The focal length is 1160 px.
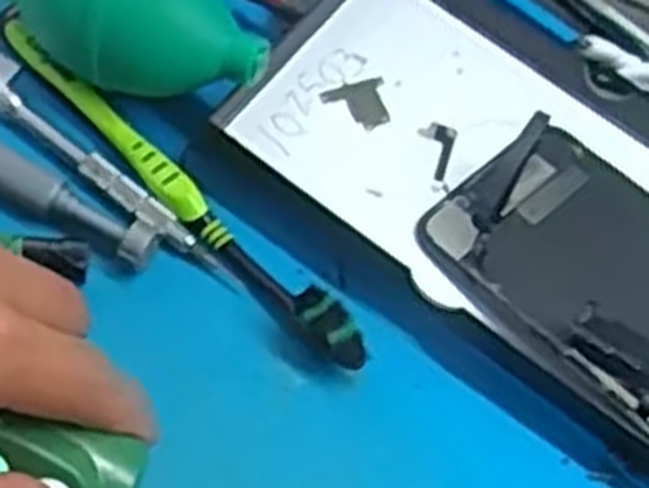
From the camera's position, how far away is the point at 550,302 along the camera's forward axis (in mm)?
403

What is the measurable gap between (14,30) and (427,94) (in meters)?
0.15

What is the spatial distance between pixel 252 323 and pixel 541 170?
4.52 inches

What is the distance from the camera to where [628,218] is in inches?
16.72

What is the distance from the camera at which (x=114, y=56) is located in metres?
0.40

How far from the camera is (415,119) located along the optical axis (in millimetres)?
440

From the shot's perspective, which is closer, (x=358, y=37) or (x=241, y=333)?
(x=241, y=333)

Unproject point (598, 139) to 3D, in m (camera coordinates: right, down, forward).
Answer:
(0.095, -0.036, 0.439)

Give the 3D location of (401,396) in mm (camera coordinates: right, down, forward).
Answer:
(25, 51, 393)

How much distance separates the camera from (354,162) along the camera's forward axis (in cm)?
42.6

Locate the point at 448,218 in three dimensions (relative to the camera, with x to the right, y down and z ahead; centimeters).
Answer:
(4.2, -0.8, 41.9)

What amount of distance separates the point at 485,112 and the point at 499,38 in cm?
3.5

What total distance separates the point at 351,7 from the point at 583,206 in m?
0.11

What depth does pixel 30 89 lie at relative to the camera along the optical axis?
0.43 meters

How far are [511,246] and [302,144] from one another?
0.08 m

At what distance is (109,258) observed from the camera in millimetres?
397

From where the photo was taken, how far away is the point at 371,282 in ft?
1.37

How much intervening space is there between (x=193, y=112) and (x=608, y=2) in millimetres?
176

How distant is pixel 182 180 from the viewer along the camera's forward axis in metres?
0.41
